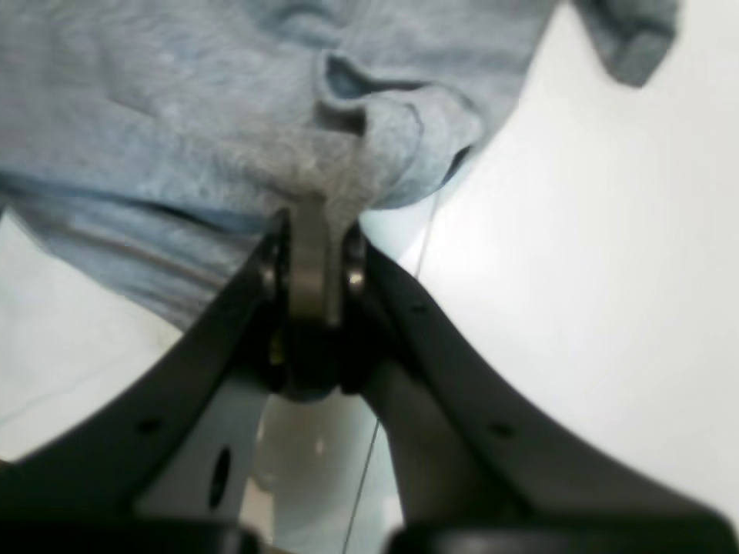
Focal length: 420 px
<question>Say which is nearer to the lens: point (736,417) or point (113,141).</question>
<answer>point (113,141)</answer>
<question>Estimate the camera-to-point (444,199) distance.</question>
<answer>25.0 cm</answer>
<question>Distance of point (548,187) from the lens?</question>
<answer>25.0 cm</answer>
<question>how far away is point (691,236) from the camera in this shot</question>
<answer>25.2 cm</answer>
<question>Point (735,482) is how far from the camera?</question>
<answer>25.9 cm</answer>
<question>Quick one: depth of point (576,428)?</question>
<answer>25.7 cm</answer>
